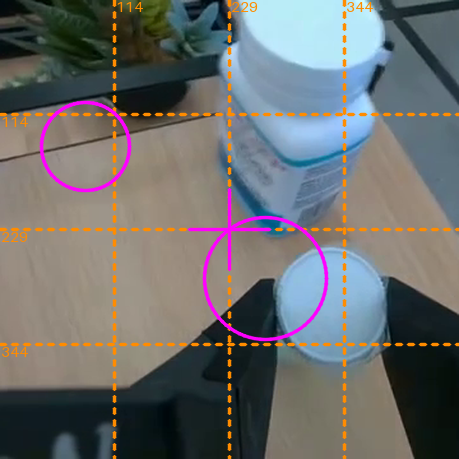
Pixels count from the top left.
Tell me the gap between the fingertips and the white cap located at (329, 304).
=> 16 mm.
